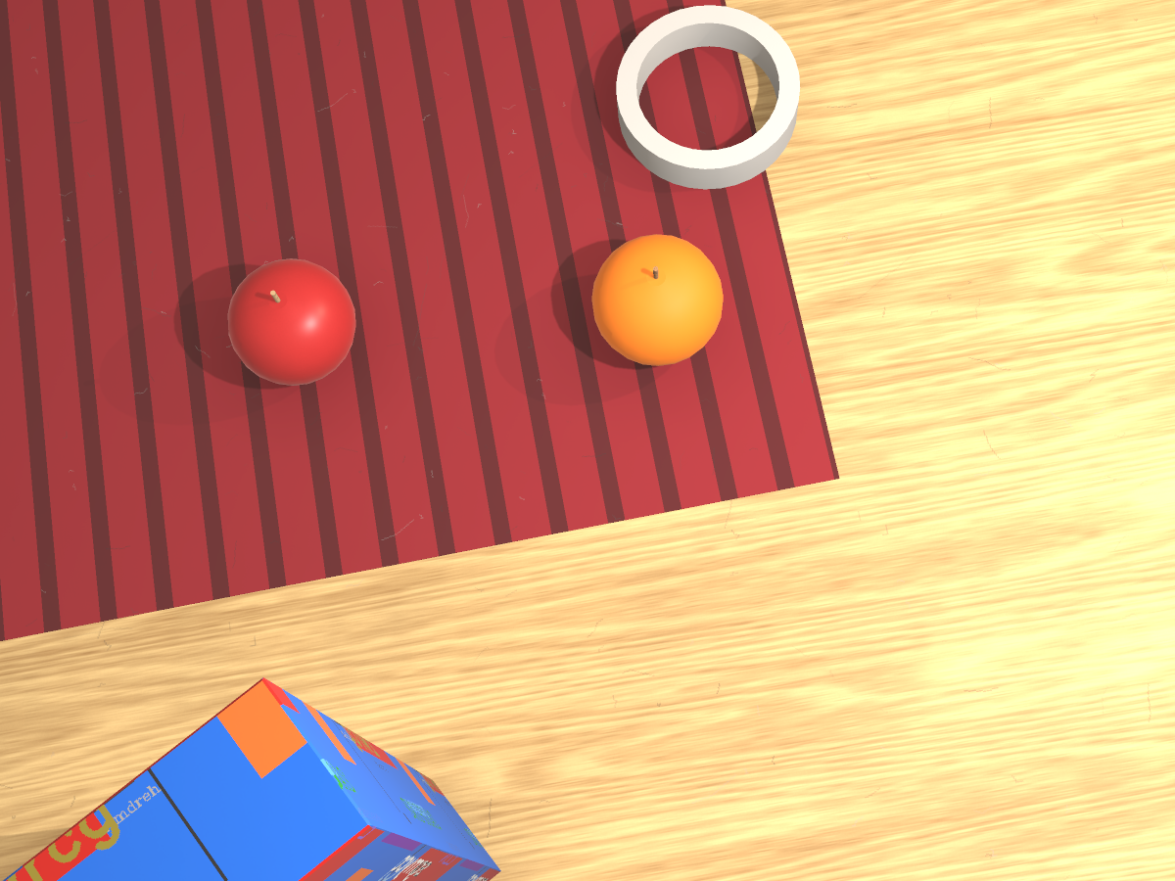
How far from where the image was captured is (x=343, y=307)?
0.822m

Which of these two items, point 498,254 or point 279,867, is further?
point 498,254

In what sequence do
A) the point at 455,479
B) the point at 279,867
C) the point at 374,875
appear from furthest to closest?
the point at 455,479
the point at 374,875
the point at 279,867

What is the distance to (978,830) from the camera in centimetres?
77.1

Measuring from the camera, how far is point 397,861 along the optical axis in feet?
1.799

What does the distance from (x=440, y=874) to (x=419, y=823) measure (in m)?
0.064

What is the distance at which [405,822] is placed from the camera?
551 millimetres

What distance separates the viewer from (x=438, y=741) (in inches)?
31.45

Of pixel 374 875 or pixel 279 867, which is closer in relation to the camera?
pixel 279 867

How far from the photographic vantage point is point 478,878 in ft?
2.429

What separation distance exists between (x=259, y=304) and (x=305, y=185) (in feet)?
0.363

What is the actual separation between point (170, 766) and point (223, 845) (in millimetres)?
28

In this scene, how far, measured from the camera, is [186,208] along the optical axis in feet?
2.927

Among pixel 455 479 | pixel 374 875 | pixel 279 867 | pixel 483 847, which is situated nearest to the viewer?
pixel 279 867

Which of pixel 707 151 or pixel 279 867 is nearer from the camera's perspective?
pixel 279 867

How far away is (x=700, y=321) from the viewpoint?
804mm

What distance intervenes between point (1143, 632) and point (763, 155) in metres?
0.309

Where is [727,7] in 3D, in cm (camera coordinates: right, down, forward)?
(7.5, -23.4, 88.0)

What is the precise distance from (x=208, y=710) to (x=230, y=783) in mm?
351

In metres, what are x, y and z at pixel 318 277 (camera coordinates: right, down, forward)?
(-0.135, -0.082, 0.819)

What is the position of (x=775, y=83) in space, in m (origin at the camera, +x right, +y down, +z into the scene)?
(0.102, -0.193, 0.881)

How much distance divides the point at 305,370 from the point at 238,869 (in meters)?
0.390

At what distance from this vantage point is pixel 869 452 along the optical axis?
2.716ft
